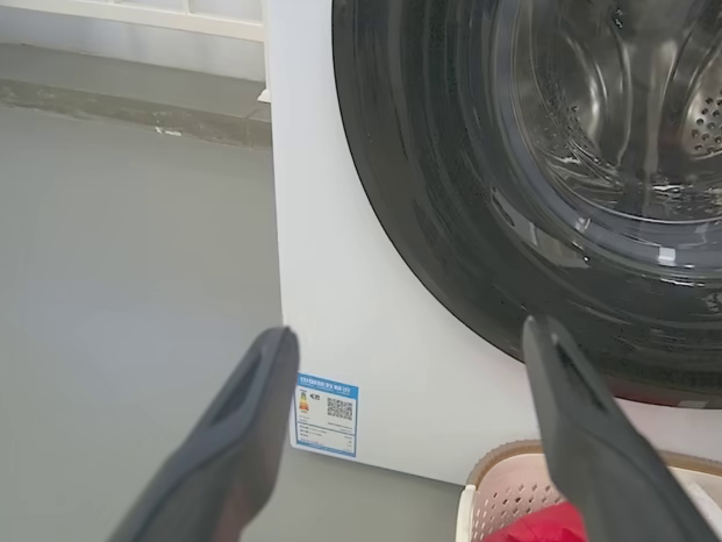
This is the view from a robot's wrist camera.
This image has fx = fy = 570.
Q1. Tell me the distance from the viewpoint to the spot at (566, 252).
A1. 37.9 cm

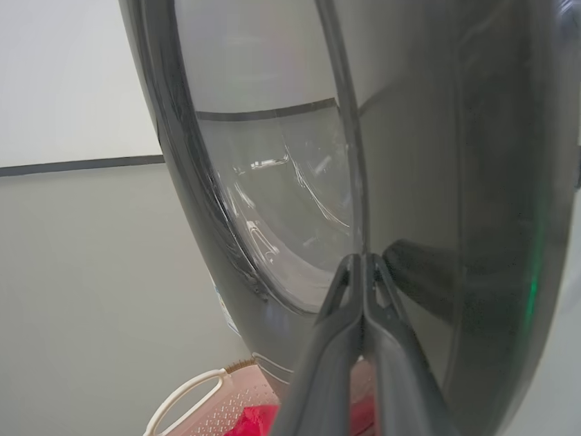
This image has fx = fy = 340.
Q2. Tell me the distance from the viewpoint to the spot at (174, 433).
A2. 41.3 cm

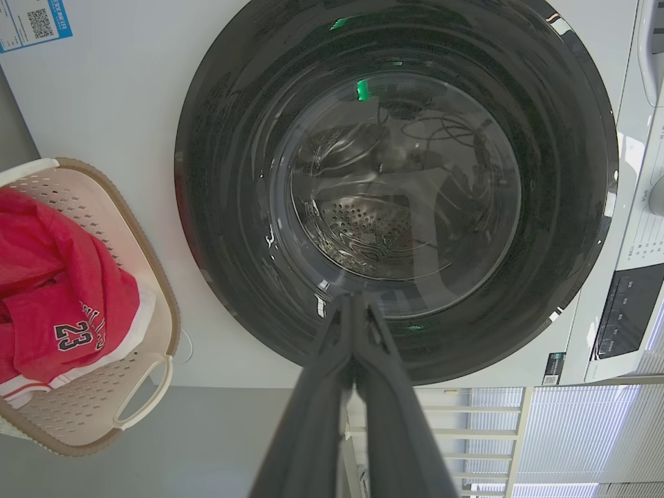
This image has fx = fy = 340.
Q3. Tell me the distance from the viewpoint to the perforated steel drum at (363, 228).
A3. 42.0 cm

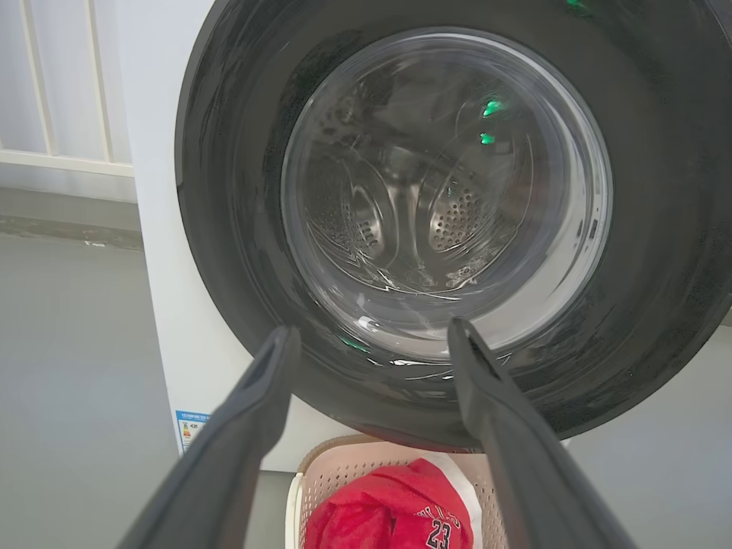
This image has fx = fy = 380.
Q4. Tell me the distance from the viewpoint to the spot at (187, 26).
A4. 29.0 cm

